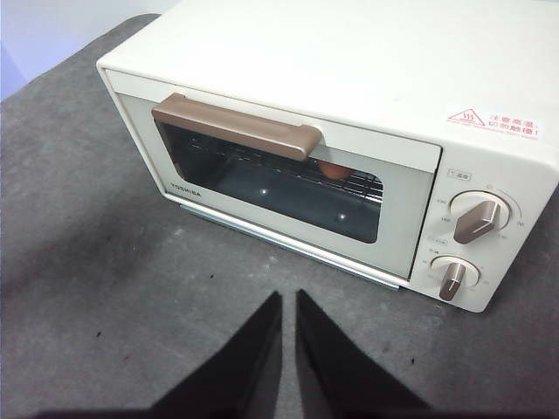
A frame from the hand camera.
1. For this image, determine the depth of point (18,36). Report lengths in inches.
37.6 in
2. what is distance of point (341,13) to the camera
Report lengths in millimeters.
354 mm
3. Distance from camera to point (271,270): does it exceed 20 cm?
Yes
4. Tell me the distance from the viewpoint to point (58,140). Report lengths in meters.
0.609 m
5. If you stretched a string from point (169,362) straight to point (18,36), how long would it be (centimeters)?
97.8 cm
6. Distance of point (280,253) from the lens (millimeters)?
436 mm
